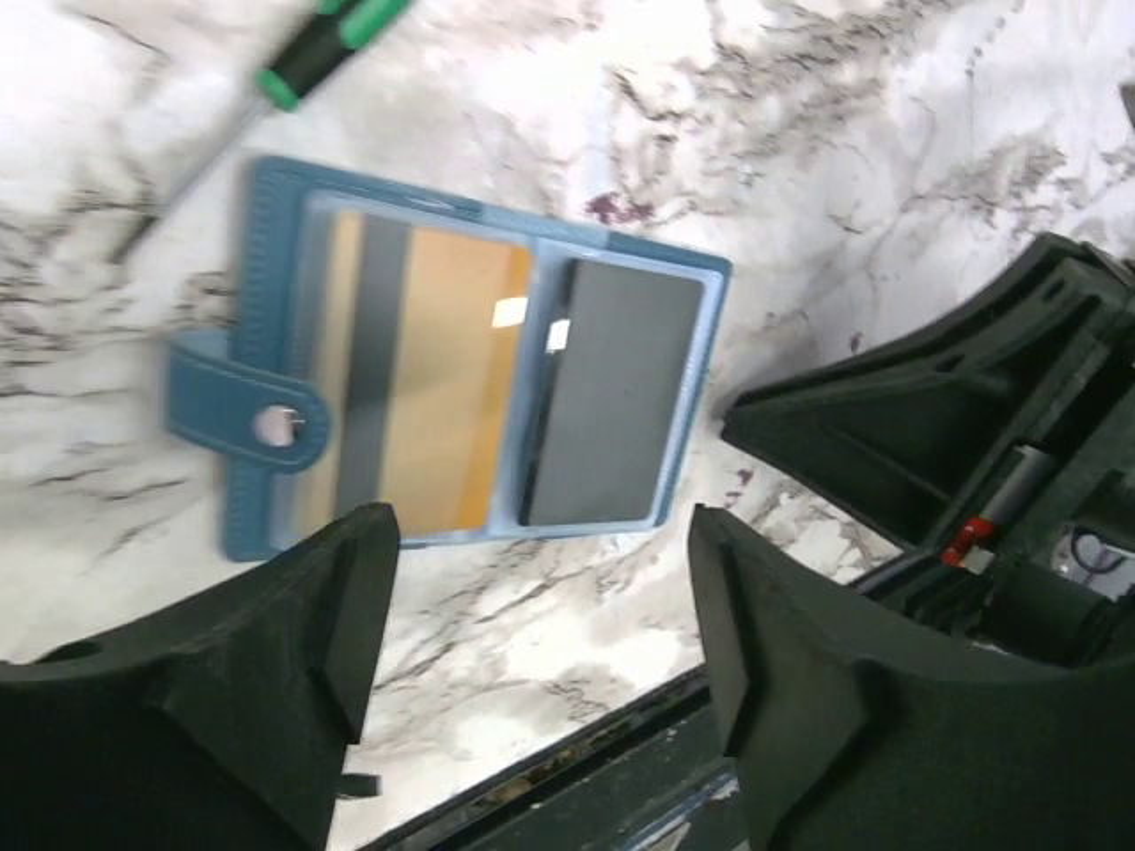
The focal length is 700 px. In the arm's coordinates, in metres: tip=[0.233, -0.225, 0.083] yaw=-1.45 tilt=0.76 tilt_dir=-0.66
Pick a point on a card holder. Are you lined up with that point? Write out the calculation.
Card holder: at (470, 364)
Where the gripper would land if lowered straight down: (430, 438)
Error right in the image ≈ 0.013 m
Error up in the image ≈ 0.020 m
Image right, in the arm's axes = (cos(yaw), sin(yaw)) = (cos(-1.45), sin(-1.45)) = (0.121, -0.993)
Image up, in the arm's axes = (-sin(yaw), cos(yaw)) = (0.993, 0.121)
Move = error right × image right + error up × image up = 0.013 × (0.121, -0.993) + 0.020 × (0.993, 0.121) = (0.021, -0.010) m
Goal = tip + move = (0.233, -0.225) + (0.021, -0.010) = (0.254, -0.235) m
Length of the move = √(0.021² + (-0.010)²) = 0.023 m
Lined up (within 0.02 m)? 0.023 ≥ 0.02, so no
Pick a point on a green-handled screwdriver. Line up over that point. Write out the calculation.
Green-handled screwdriver: at (341, 27)
Where the gripper would land if lowered straight down: (430, 438)
Error right in the image ≈ -0.016 m
Error up in the image ≈ 0.100 m
Image right, in the arm's axes = (cos(yaw), sin(yaw)) = (cos(-1.45), sin(-1.45)) = (0.121, -0.993)
Image up, in the arm's axes = (-sin(yaw), cos(yaw)) = (0.993, 0.121)
Move = error right × image right + error up × image up = -0.016 × (0.121, -0.993) + 0.100 × (0.993, 0.121) = (0.097, 0.028) m
Goal = tip + move = (0.233, -0.225) + (0.097, 0.028) = (0.330, -0.197) m
Length of the move = √(0.097² + 0.028²) = 0.101 m
Lined up already (within 0.02 m)? 0.101 ≥ 0.02, so no
